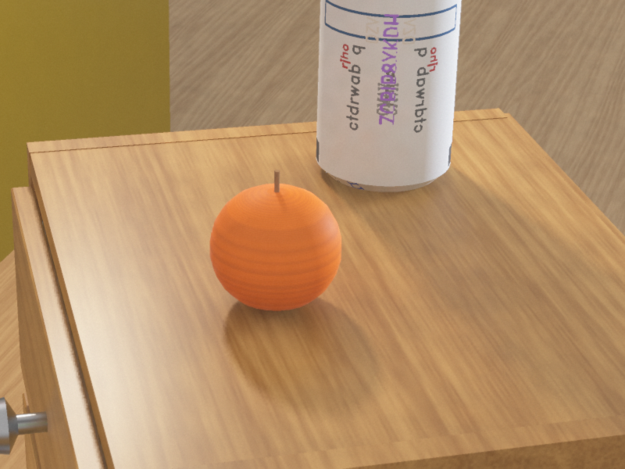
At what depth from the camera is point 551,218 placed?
879 millimetres

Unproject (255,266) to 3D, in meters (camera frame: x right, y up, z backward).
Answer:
(-0.025, -0.014, -0.752)

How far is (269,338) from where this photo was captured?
759mm

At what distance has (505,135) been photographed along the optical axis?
977mm

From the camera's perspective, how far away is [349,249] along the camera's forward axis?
0.841 metres

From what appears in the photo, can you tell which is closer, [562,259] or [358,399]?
[358,399]

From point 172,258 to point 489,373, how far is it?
0.578 ft

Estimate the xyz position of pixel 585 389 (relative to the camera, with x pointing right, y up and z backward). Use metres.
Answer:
(0.115, -0.066, -0.727)

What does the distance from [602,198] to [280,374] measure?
2.765 m

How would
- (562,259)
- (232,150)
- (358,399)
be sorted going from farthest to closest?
1. (232,150)
2. (562,259)
3. (358,399)

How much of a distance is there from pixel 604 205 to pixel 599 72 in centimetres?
76.4

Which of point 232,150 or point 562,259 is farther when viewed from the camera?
point 232,150

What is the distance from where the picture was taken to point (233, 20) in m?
4.348

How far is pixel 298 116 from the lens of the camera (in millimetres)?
3782

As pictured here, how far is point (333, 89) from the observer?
2.906 feet

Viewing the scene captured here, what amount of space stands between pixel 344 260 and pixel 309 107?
3.015 meters

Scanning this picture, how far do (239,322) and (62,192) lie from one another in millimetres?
166

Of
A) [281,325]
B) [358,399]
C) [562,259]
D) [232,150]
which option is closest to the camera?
[358,399]

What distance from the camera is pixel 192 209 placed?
2.877 ft

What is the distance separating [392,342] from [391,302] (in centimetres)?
3.7

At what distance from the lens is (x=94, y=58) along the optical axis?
86.79 inches

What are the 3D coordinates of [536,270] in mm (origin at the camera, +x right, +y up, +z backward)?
(107, -17, -825)
